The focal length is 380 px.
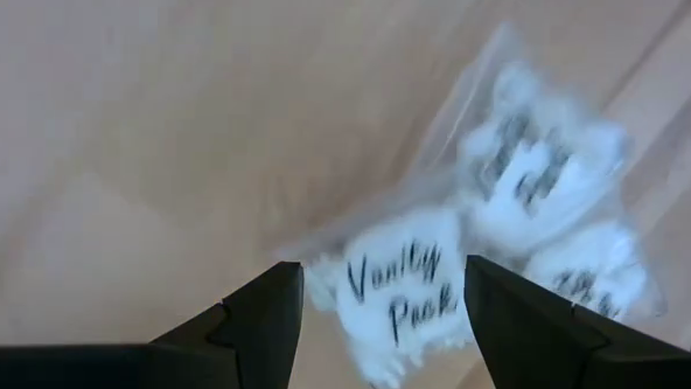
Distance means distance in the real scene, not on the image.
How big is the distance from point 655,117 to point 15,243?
32.6 cm

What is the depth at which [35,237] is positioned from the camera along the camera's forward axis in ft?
0.498

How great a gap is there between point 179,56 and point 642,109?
0.243 meters

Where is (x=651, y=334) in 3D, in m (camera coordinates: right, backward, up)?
(0.221, -0.267, -0.101)

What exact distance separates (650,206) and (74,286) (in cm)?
31.9

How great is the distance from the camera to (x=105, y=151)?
0.151m

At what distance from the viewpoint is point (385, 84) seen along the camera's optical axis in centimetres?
17.2

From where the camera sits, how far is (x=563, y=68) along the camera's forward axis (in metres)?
0.194

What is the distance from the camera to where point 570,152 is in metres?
0.177

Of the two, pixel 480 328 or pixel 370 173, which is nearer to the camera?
pixel 480 328

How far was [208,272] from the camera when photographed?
0.570 ft

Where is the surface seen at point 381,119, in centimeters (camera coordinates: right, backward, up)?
(1.6, -17.6, 3.5)

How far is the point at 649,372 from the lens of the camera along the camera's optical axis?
4.7 centimetres

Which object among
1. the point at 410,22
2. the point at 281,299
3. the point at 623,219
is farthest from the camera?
the point at 623,219

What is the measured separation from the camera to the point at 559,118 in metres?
0.175

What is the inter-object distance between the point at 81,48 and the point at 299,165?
0.304 feet

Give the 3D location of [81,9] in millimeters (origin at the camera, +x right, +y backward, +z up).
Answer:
(-95, -137, 67)

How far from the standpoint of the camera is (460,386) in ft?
0.763

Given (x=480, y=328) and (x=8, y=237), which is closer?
(x=480, y=328)

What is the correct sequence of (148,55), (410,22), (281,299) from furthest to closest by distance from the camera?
1. (410,22)
2. (148,55)
3. (281,299)

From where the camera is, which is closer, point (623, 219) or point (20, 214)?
point (20, 214)

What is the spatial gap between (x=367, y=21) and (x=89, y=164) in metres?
0.128

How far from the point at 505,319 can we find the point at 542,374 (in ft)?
0.045
